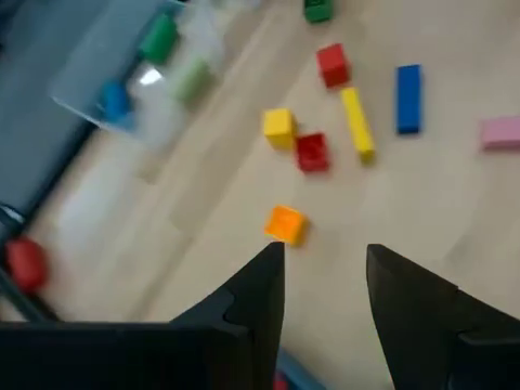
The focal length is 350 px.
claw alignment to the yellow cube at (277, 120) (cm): 1.9 to the left and 0.6 up
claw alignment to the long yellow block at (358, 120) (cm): 6.1 to the right and 0.9 up
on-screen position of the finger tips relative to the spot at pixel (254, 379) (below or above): above
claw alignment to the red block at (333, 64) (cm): 4.0 to the right and 6.2 up
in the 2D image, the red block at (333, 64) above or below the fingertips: above
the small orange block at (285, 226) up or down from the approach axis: down
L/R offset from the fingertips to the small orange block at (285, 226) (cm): 1.0 to the left
